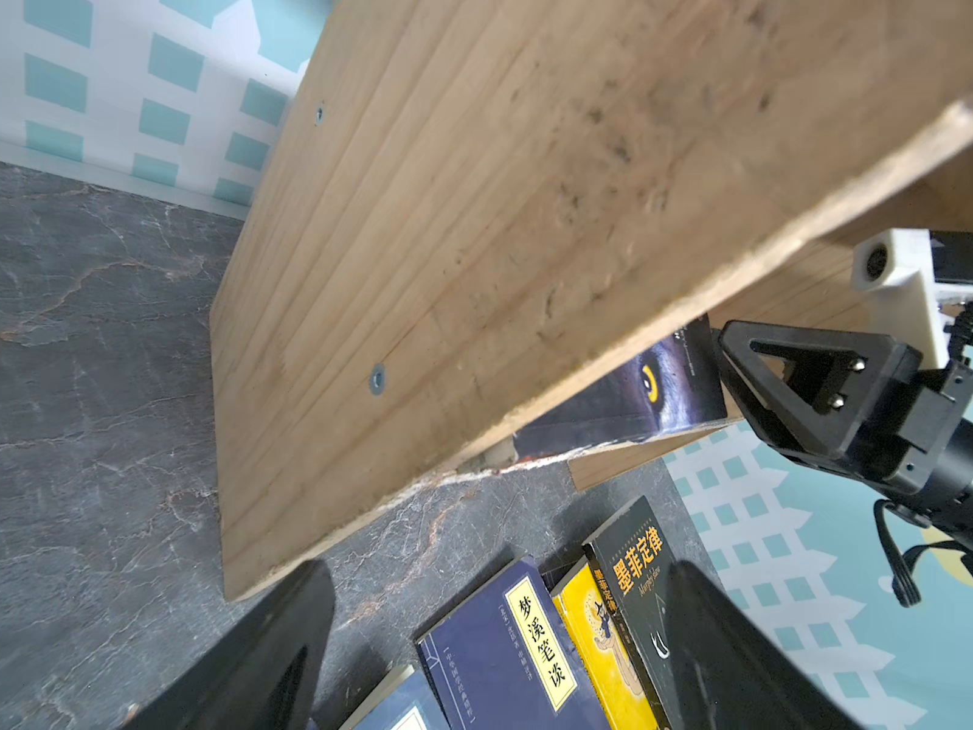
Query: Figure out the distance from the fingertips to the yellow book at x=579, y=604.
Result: 0.360 meters
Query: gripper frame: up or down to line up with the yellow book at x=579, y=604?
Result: down
